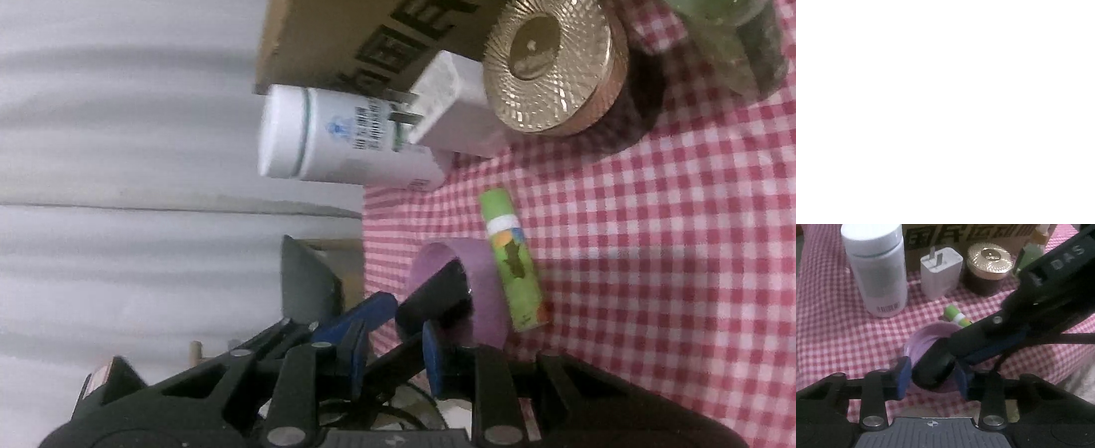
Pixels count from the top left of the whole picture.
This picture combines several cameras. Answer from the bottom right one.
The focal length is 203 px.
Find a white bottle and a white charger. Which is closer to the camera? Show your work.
White bottle: pixel (876, 263), depth ≈ 15.5 cm
White charger: pixel (941, 271), depth ≈ 20.7 cm
Compare the depths: 15.5 < 20.7
Closer: white bottle
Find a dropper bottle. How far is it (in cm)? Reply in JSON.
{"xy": [1038, 242], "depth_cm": 21.4}
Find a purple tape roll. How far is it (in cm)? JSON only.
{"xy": [925, 338], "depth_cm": 19.0}
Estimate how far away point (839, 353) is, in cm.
18.9
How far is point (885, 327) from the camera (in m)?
0.21
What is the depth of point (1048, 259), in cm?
9.0
